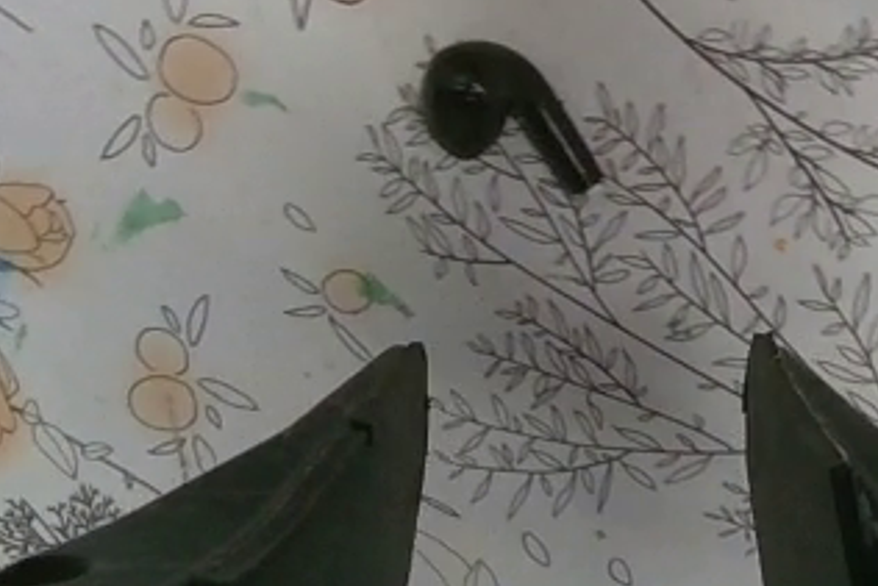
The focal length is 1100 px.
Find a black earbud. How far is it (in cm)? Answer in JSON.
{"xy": [479, 84], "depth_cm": 16.5}
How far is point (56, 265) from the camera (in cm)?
18.7
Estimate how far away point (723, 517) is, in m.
0.19
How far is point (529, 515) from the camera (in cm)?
19.3
